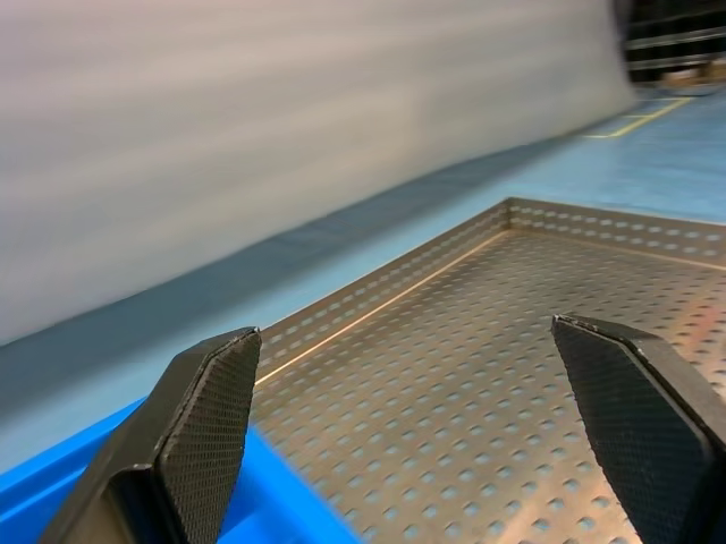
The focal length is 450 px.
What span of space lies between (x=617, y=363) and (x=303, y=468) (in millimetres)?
239

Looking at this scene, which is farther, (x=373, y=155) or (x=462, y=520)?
(x=373, y=155)

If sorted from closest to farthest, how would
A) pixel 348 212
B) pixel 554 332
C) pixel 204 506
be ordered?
pixel 204 506, pixel 554 332, pixel 348 212

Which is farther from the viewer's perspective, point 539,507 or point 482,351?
point 482,351

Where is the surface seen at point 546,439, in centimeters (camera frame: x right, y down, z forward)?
(10.8, 9.6, 26.6)

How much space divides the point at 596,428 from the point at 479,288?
1.151ft

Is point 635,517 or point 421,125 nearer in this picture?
point 635,517

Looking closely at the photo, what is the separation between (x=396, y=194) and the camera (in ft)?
2.44

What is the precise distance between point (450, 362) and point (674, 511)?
28.1 cm

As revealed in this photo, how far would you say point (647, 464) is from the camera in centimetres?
7.2

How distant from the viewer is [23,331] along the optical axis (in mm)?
517

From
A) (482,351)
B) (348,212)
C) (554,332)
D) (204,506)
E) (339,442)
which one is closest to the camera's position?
(204,506)

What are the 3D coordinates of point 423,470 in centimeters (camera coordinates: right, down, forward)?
(3.4, 11.3, 26.2)

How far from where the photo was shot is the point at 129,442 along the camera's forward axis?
63 millimetres

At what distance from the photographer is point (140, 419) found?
0.07 m

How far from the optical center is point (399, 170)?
79.8cm

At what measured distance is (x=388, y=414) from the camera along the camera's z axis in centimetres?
30.8

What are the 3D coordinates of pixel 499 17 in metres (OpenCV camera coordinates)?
(0.250, -0.491, 0.822)

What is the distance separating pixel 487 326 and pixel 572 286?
0.321ft

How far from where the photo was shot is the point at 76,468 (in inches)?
9.33

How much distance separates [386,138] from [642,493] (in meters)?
0.74

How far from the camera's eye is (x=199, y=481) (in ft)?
0.23

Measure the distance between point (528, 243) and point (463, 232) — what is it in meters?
0.07
